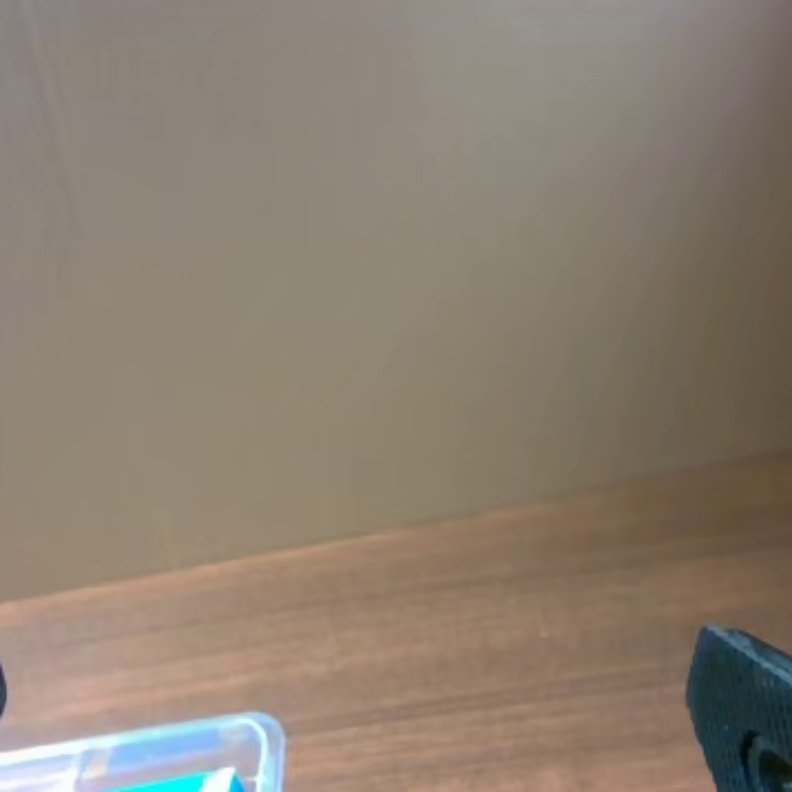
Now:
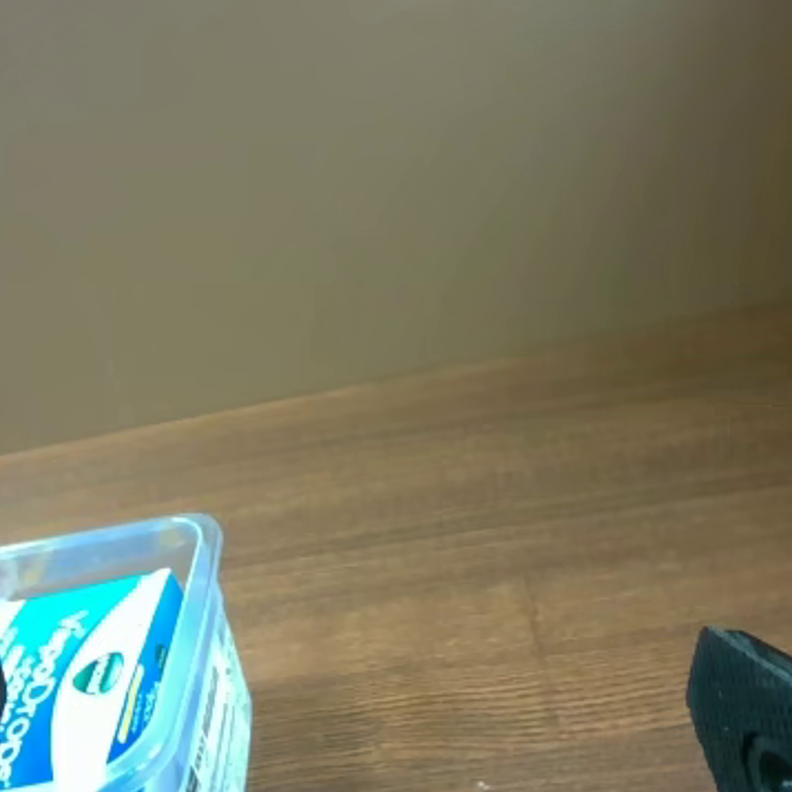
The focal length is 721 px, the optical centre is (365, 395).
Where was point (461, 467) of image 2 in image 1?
[503, 629]
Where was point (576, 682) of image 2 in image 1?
out of view
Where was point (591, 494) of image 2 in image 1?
[634, 665]
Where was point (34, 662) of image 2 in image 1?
out of view
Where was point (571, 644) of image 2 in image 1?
out of view
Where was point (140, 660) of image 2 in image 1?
out of view
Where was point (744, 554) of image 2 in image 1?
hidden
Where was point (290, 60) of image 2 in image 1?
[336, 238]
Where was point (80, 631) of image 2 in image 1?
out of view
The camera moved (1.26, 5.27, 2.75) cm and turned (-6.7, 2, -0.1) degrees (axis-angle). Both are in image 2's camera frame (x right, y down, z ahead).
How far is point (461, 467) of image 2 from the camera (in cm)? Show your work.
In image 1: (503, 629)
Lens distortion: small
Corrected for the turn = (503, 629) rotated by (6.7, -2, 0.1) degrees = (473, 538)
Shift in y = 538 - 467 = 71 px
Pixels from centre = 538 - 395 = 143 px
Depth = (focal length * move down - pixels from centre * move ahead) / shift = (721 * 5.27 - 143 * 2.75) / 71 = (3799.67 - 393.25) / 71 = 3406.42 / 71 = 48.0 cm
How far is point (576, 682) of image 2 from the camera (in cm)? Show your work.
In image 1: out of view, so can't triangulate
Depth: about 30.7 cm
